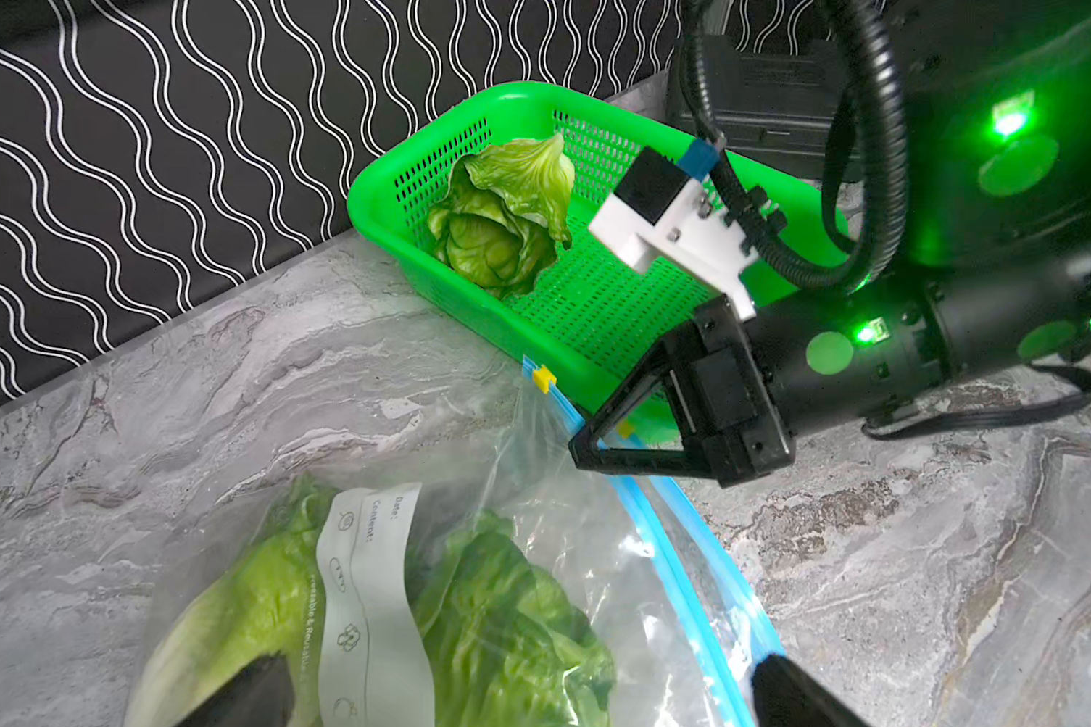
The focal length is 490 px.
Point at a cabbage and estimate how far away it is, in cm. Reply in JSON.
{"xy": [499, 222], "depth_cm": 40.9}
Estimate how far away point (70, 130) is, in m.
0.379
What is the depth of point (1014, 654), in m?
0.309
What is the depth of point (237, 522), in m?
0.375
